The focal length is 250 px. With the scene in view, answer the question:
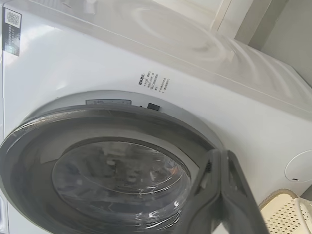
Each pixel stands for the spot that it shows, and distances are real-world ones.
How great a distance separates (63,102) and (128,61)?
141 mm

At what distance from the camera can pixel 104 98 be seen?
0.459m

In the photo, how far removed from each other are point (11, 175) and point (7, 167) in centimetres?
2.3

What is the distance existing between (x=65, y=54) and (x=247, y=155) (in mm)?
381

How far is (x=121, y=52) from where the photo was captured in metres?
0.428

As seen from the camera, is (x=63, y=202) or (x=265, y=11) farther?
(x=265, y=11)

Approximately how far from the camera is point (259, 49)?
1.135 meters

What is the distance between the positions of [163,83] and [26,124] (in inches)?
9.25

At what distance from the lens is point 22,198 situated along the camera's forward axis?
55.7cm

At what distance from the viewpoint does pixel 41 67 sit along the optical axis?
1.547ft

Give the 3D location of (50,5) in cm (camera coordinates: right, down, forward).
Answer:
(-17.5, -18.8, 47.9)

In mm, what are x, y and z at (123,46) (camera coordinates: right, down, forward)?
(-51, -115, 436)

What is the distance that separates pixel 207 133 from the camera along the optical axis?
466 mm

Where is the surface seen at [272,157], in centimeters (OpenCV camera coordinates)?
(24.8, 8.7, 48.4)

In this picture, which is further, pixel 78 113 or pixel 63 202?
pixel 63 202

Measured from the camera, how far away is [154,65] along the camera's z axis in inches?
17.11

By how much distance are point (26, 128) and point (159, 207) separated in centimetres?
34.7

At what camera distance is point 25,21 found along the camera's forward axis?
1.442ft

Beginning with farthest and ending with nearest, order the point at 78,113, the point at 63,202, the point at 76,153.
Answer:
the point at 63,202 > the point at 76,153 > the point at 78,113

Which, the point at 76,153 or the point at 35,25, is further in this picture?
the point at 76,153

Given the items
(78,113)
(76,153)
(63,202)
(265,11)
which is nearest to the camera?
(78,113)

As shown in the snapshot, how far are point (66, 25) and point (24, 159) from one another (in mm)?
250

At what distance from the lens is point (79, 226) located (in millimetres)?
639
